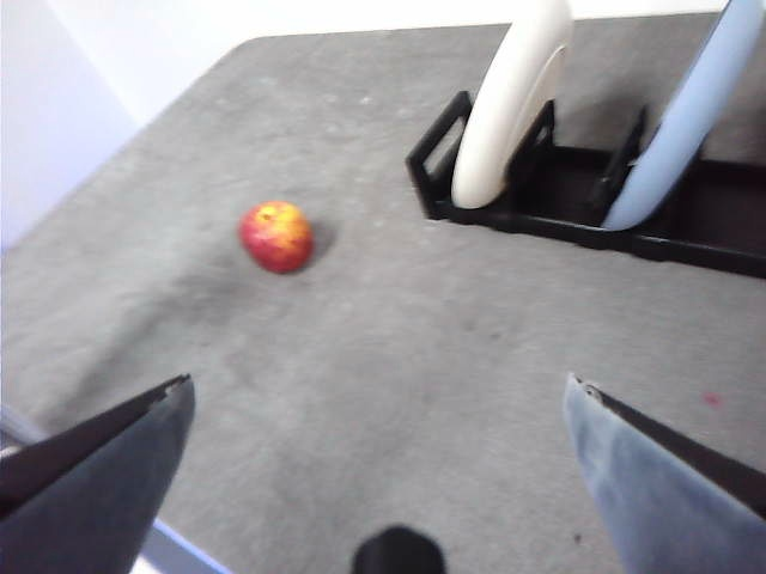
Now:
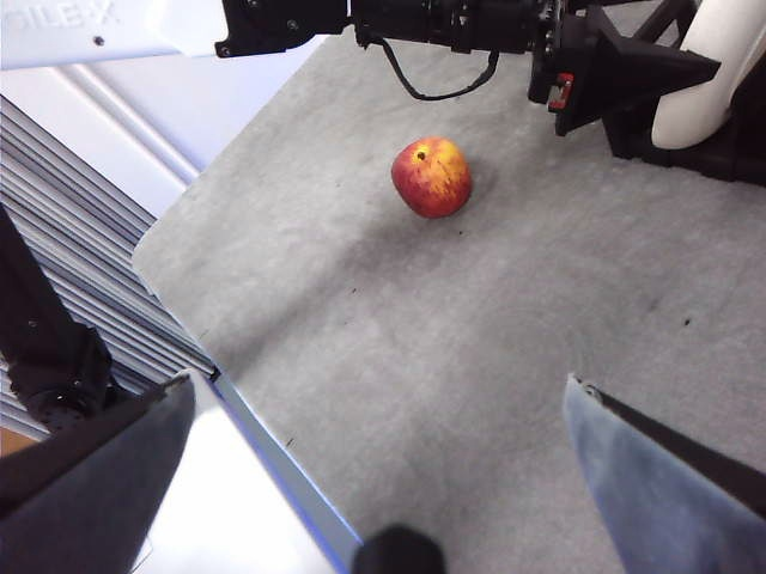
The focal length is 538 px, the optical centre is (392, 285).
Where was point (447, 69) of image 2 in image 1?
[278, 150]
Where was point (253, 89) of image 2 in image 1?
[58, 166]
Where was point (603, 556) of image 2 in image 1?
[456, 528]
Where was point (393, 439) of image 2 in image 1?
[258, 475]
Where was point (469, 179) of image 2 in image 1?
[311, 238]
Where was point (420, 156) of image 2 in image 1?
[264, 216]
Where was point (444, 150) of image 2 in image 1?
[288, 210]
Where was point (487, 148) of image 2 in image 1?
[324, 214]
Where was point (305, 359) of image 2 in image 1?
hidden
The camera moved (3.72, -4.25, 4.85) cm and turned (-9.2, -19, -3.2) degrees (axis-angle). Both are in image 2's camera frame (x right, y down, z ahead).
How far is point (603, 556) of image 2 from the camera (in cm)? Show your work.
In image 1: (456, 528)
Lens distortion: small
With the camera's turn undone = (456, 528) rotated by (9.2, 19, 3.2) degrees = (629, 455)
Shift in y = 455 - 556 = -101 px
Pixels from centre = 455 - 285 = 170 px
Depth = (focal length * move down - pixels from centre * move ahead) / shift = (538 * (-4.25) - 170 * 4.85) / (-101) = (-2286.5 - 824.5) / (-101) = -3111 / (-101) = 30.8 cm
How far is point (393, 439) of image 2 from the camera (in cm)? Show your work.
In image 1: (258, 475)
Lens distortion: small
With the camera's turn undone = (258, 475) rotated by (9.2, 19, 3.2) degrees = (434, 376)
Shift in y = 376 - 439 = -63 px
Pixels from centre = 376 - 285 = 91 px
Depth = (focal length * move down - pixels from centre * move ahead) / shift = (538 * (-4.25) - 91 * 4.85) / (-63) = (-2286.5 - 441.35) / (-63) = -2727.85 / (-63) = 43.3 cm
